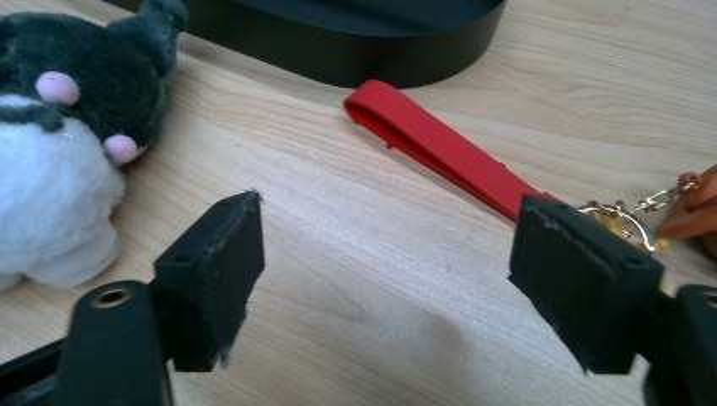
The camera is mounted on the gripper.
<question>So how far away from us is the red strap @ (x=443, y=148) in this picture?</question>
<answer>In this image, the depth of the red strap @ (x=443, y=148) is roughly 0.151 m.</answer>
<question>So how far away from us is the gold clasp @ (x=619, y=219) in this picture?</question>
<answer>In this image, the depth of the gold clasp @ (x=619, y=219) is roughly 0.140 m.</answer>
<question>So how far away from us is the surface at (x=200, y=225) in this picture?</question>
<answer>In this image, the depth of the surface at (x=200, y=225) is roughly 0.076 m.</answer>
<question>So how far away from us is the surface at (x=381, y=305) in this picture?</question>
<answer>In this image, the depth of the surface at (x=381, y=305) is roughly 0.126 m.</answer>
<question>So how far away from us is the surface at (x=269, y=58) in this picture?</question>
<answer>In this image, the depth of the surface at (x=269, y=58) is roughly 0.187 m.</answer>
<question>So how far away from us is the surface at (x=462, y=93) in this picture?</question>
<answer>In this image, the depth of the surface at (x=462, y=93) is roughly 0.184 m.</answer>
